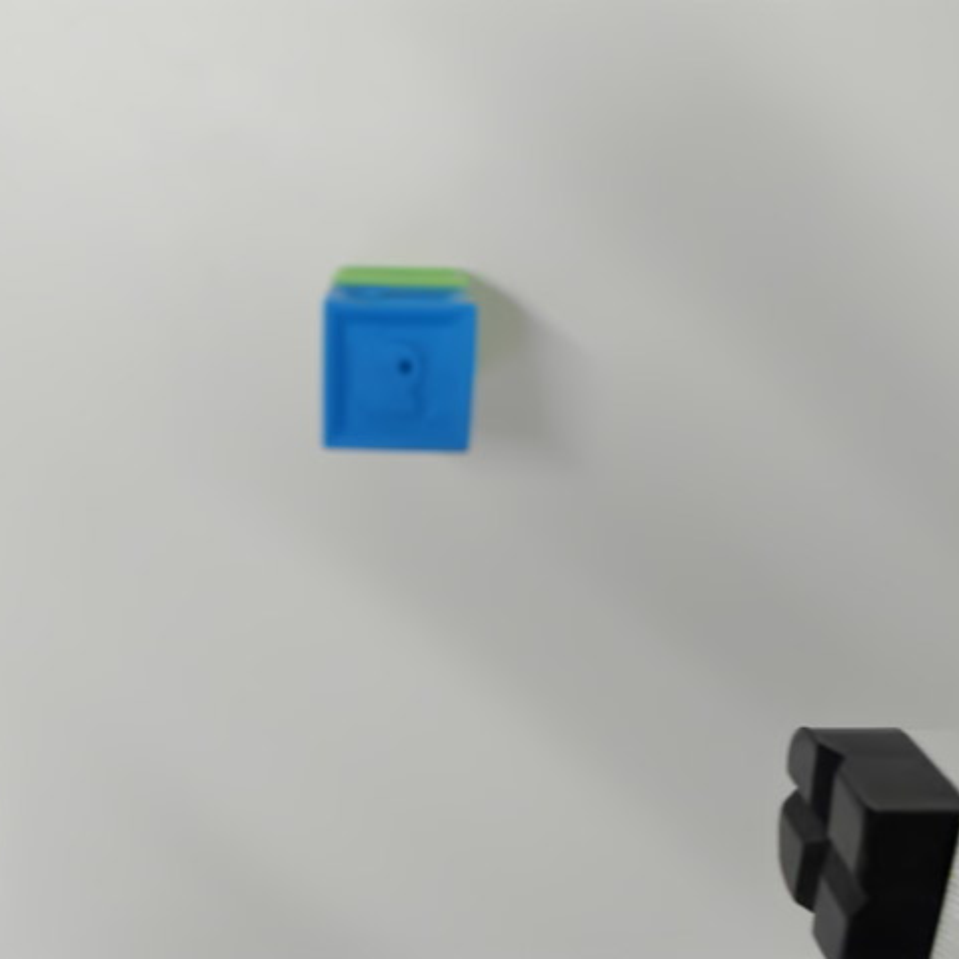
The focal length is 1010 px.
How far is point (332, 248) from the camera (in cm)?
44.6
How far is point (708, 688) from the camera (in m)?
0.502
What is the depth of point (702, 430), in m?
0.467
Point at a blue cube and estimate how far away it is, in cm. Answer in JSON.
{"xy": [400, 338], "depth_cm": 35.8}
